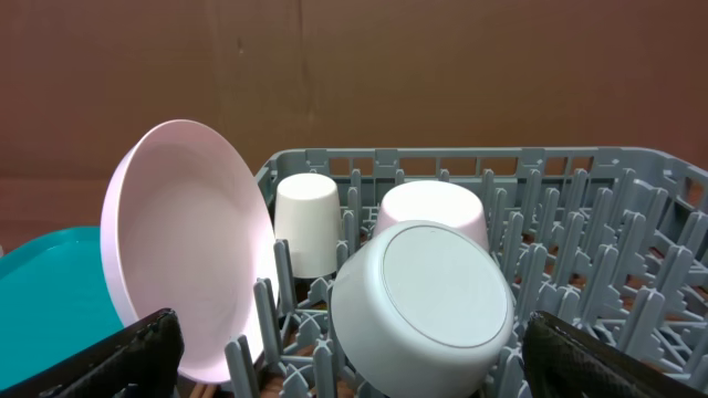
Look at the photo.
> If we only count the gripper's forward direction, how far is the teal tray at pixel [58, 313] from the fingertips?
Looks like 20.4 centimetres.
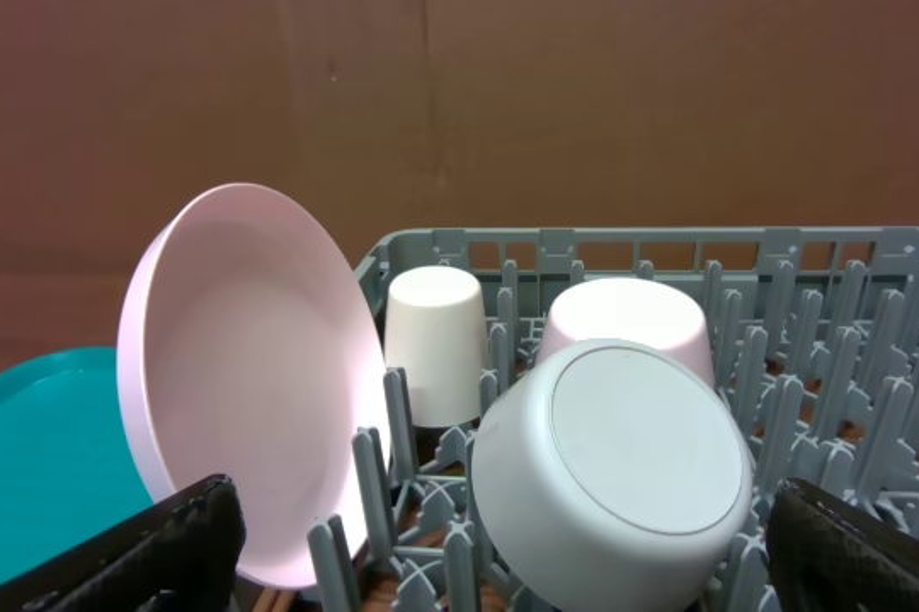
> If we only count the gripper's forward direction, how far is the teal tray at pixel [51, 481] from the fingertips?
Looks like 20.3 centimetres.
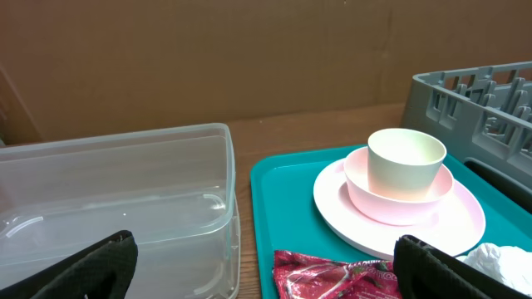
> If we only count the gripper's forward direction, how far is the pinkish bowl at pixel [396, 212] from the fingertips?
Looks like 15.4 centimetres.
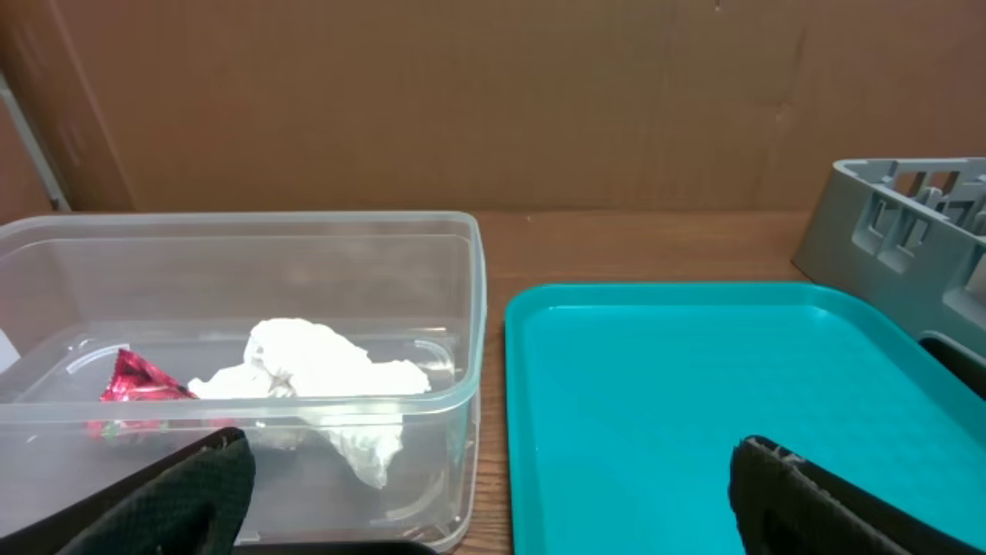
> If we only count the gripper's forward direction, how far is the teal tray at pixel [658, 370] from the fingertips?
Looks like 22.3 centimetres.
